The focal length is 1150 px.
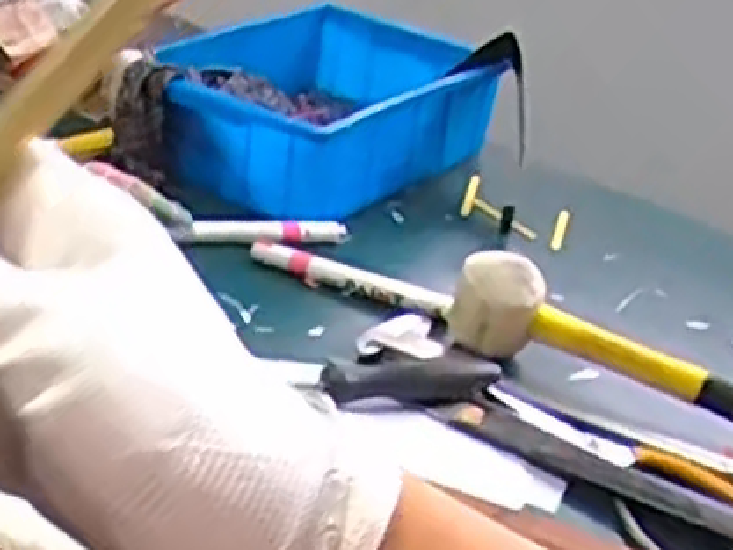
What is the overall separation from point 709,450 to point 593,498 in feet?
0.30

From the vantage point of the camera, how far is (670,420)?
0.68m

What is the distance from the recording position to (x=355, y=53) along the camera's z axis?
1080 millimetres

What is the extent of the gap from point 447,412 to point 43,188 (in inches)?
16.50

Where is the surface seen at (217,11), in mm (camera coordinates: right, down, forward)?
(-304, -538, 2331)

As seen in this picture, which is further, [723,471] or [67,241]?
[723,471]

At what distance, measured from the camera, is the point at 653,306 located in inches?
32.51

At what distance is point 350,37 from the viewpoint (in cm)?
107.6

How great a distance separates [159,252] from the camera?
0.845 ft

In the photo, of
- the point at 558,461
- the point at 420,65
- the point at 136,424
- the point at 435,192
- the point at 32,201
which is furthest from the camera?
the point at 420,65

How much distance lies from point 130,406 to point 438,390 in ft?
1.42

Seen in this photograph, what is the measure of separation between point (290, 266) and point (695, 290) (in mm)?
324

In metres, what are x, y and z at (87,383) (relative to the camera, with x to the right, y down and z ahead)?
(-0.056, 0.022, 0.227)

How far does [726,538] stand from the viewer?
1.906ft

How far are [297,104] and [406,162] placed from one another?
16.8cm

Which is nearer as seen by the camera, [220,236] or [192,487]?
[192,487]

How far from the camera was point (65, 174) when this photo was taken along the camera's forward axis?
0.26m

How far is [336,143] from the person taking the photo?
80.9 cm

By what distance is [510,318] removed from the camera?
688mm

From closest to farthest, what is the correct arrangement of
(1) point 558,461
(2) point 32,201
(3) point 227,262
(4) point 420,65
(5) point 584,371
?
1. (2) point 32,201
2. (1) point 558,461
3. (5) point 584,371
4. (3) point 227,262
5. (4) point 420,65

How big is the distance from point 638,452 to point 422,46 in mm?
531

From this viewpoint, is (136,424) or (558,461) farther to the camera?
(558,461)

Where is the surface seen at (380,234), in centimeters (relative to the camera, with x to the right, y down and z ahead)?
(1.0, -3.0, 87.1)
